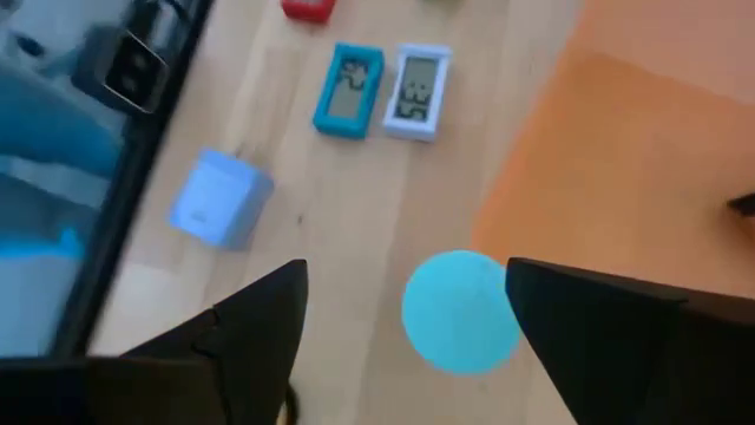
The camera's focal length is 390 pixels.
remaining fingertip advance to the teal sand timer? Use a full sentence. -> Measured along the approach axis, the fingertips are short of the teal sand timer by 2.3 centimetres.
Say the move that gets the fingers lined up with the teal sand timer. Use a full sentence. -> In the plane perpendicular to the gripper's axis, the tool must move to align with the teal sand timer by 2.1 centimetres to the right and 2.7 centimetres down.
